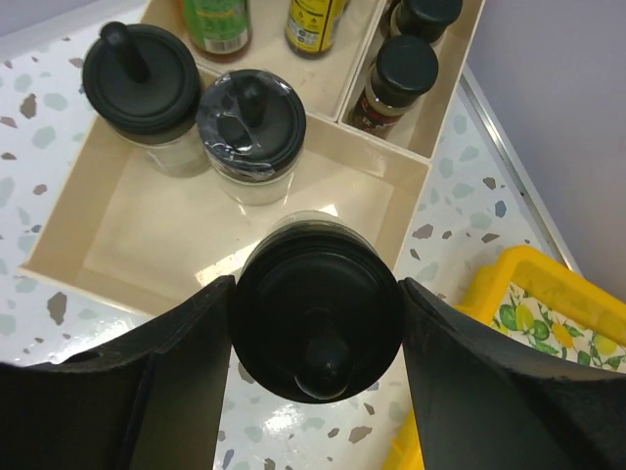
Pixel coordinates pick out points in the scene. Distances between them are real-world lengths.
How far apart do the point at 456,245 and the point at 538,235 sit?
101mm

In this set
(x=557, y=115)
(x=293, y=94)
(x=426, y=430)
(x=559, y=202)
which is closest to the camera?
(x=426, y=430)

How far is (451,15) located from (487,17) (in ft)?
0.480

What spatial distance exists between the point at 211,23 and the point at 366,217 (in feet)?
0.628

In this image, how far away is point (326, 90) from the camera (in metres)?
0.341

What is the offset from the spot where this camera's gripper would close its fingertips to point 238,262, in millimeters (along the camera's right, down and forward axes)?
(-67, 0, 170)

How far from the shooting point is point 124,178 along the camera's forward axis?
12.22 inches

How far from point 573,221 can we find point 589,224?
0.051 feet

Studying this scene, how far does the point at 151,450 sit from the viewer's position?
74mm

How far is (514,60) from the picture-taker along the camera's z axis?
355 millimetres

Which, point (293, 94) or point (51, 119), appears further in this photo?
point (51, 119)

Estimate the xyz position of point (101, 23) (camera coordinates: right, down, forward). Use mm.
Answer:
(-187, -185, 324)

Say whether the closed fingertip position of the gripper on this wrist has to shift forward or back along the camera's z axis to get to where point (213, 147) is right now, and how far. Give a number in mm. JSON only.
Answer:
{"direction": "forward", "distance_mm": 63}

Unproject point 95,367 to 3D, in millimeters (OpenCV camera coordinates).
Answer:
(-37, 21, 63)

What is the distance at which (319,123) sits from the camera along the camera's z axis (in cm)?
27.4

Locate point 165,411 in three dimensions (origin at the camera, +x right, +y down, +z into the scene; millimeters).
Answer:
(-33, 36, 80)

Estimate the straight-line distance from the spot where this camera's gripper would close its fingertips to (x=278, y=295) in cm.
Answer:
2.7

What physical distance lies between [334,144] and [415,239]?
0.380 ft

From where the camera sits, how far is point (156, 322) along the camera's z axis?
0.099 m

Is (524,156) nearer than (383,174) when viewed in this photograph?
No

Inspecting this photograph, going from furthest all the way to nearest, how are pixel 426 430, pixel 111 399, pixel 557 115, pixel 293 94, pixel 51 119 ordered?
pixel 557 115 → pixel 51 119 → pixel 293 94 → pixel 426 430 → pixel 111 399

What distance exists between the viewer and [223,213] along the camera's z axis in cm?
32.1

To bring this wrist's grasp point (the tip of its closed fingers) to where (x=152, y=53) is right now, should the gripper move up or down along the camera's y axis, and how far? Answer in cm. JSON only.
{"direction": "up", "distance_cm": 12.1}

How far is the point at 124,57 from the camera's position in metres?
0.181

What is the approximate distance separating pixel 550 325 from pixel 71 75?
0.466 meters

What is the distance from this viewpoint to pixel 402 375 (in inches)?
13.19

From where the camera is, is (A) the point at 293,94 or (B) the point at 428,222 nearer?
(A) the point at 293,94
